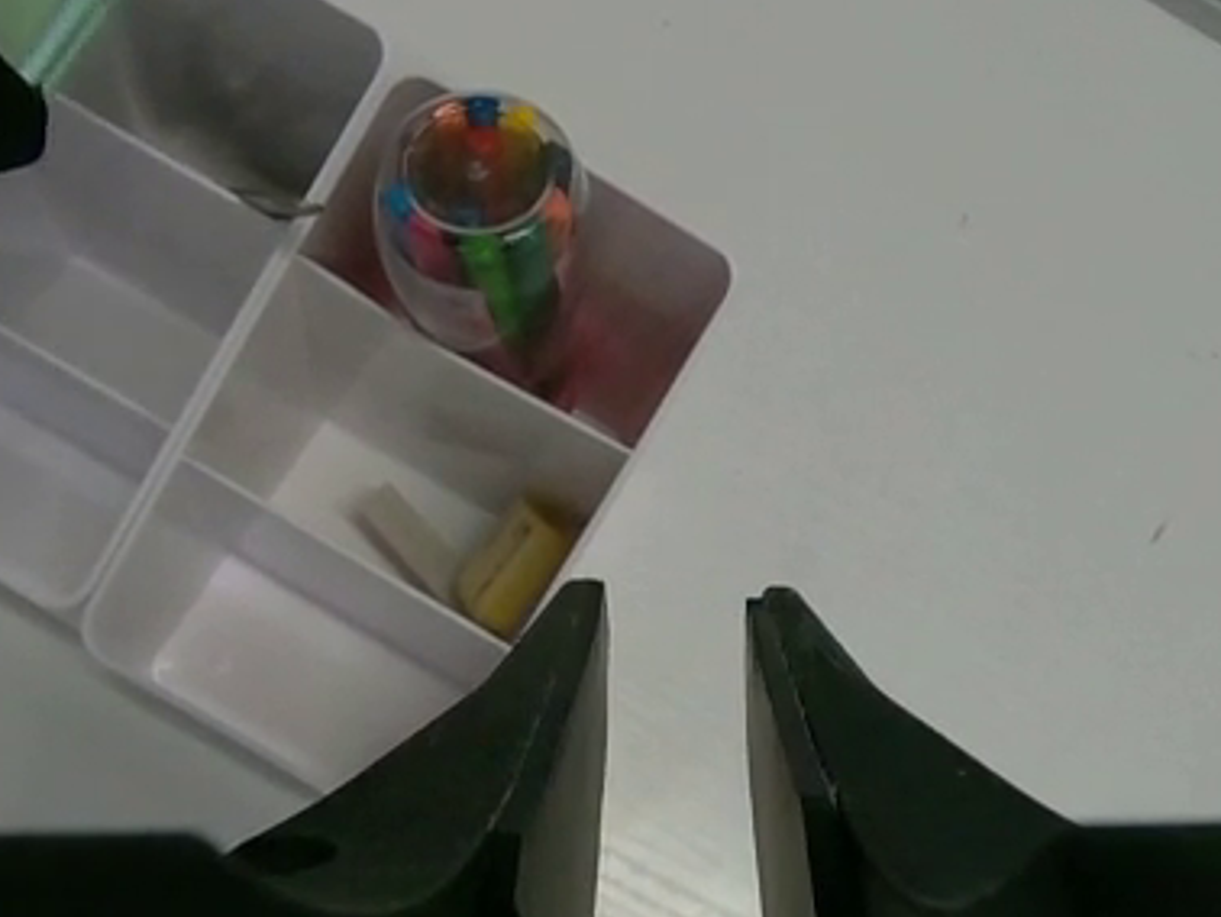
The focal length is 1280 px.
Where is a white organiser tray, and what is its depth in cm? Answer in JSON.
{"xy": [218, 392], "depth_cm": 29.9}
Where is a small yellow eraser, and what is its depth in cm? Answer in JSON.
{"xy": [521, 556], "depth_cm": 34.7}
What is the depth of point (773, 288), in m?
0.450
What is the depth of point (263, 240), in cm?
31.1
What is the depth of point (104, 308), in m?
0.395
